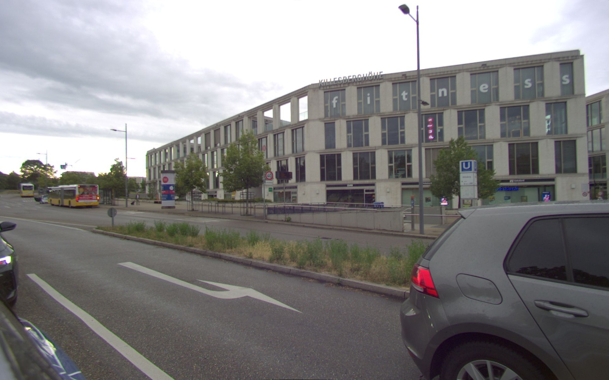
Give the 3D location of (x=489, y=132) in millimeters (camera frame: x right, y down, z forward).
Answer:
(20759, -6060, 34627)

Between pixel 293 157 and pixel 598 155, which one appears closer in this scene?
pixel 293 157

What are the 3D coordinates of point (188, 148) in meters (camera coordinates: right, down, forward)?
(-25.16, -8.83, 71.69)

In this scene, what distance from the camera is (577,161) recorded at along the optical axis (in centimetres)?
3239

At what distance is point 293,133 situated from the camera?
4418 centimetres

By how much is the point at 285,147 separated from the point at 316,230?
96.4ft

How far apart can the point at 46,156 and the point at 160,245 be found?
248 ft

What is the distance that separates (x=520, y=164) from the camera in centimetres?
3397

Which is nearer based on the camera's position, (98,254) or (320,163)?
(98,254)

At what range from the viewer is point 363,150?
38.8m

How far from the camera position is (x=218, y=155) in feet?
198

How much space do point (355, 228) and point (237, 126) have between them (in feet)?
142

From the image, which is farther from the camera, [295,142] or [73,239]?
[295,142]

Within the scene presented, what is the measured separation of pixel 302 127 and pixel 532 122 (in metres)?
25.7

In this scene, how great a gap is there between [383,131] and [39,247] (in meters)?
35.1

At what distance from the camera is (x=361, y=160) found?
39195 mm

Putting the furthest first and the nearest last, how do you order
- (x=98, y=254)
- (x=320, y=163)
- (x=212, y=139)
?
(x=212, y=139) → (x=320, y=163) → (x=98, y=254)

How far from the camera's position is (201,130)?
66.5 meters

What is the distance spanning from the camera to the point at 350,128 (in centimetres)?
3946

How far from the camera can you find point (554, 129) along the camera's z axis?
108 feet

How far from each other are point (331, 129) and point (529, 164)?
22.9 m

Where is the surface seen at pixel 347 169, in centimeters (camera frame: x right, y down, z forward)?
(588, -239, 3924)

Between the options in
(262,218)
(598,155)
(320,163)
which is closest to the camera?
(262,218)
